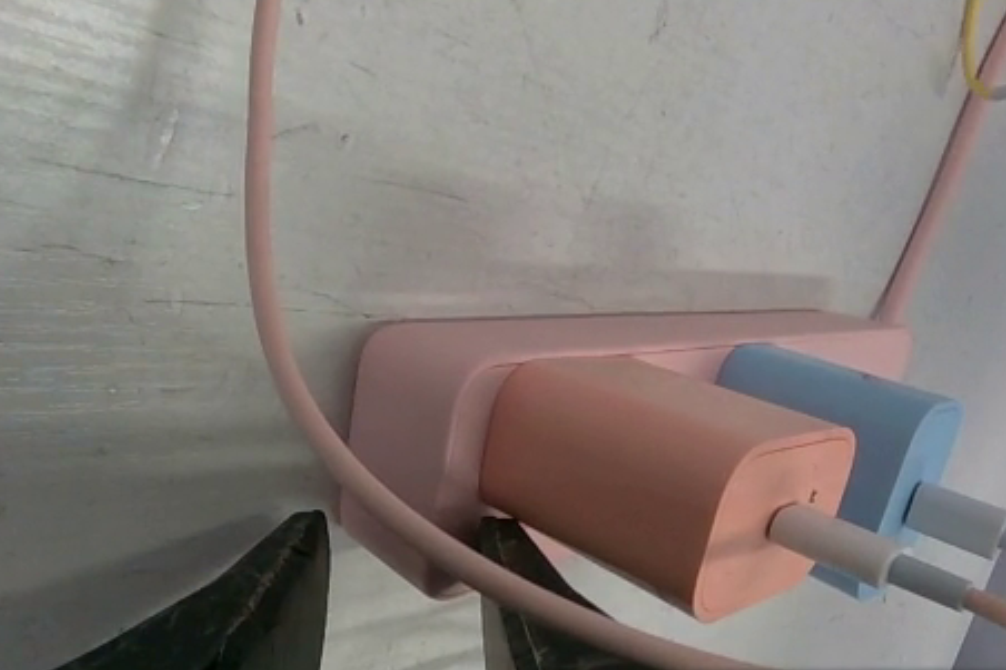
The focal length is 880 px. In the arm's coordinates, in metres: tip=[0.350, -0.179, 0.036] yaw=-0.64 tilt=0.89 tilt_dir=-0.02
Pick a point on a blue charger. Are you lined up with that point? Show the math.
Blue charger: at (906, 428)
Spot straight below the gripper: (401, 536)
Gap right in the picture ≈ 0.082 m
Gap up in the picture ≈ 0.012 m
Picture right, in the arm's axes = (cos(yaw), sin(yaw)) = (cos(-0.64), sin(-0.64)) = (0.802, -0.597)
Picture up, in the arm's axes = (-sin(yaw), cos(yaw)) = (0.597, 0.802)
Move = gap right × picture right + gap up × picture up = 0.082 × (0.802, -0.597) + 0.012 × (0.597, 0.802) = (0.073, -0.039) m
Goal = tip + move = (0.350, -0.179) + (0.073, -0.039) = (0.423, -0.218) m
Distance to move = √(0.073² + (-0.039)²) = 0.083 m
Lined up (within 0.02 m)? 0.083 ≥ 0.02, so no
